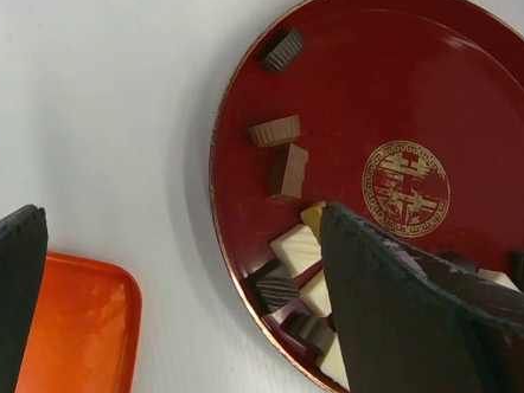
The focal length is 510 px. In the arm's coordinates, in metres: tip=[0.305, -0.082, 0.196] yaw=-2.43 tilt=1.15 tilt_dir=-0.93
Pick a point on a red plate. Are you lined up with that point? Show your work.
Red plate: at (447, 75)
Where the gripper would land if lowered vertically: (137, 251)
Error right in the picture ≈ 0.237 m
Error up in the picture ≈ 0.135 m
Picture right, in the arm's axes = (cos(yaw), sin(yaw)) = (cos(-2.43), sin(-2.43)) = (-0.757, -0.653)
Picture up, in the arm's axes = (-sin(yaw), cos(yaw)) = (0.653, -0.757)
Move = error right × picture right + error up × picture up = 0.237 × (-0.757, -0.653) + 0.135 × (0.653, -0.757) = (-0.091, -0.257) m
Target = tip + move = (0.305, -0.082) + (-0.091, -0.257) = (0.214, -0.339) m
Distance to move = √((-0.091)² + (-0.257)²) = 0.273 m
Lined up (within 0.02 m)? 0.273 ≥ 0.02, so no
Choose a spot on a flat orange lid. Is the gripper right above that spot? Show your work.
Flat orange lid: at (81, 323)
Where the gripper would land if lowered vertically: (137, 251)
Error right in the picture ≈ -0.033 m
Error up in the picture ≈ -0.043 m
Picture right, in the arm's axes = (cos(yaw), sin(yaw)) = (cos(-2.43), sin(-2.43)) = (-0.757, -0.653)
Picture up, in the arm's axes = (-sin(yaw), cos(yaw)) = (0.653, -0.757)
Move = error right × picture right + error up × picture up = -0.033 × (-0.757, -0.653) + (-0.043) × (0.653, -0.757) = (-0.003, 0.054) m
Target = tip + move = (0.305, -0.082) + (-0.003, 0.054) = (0.302, -0.028) m
Distance to move = √((-0.003)² + 0.054²) = 0.054 m
Lined up (within 0.02 m)? 0.054 ≥ 0.02, so no
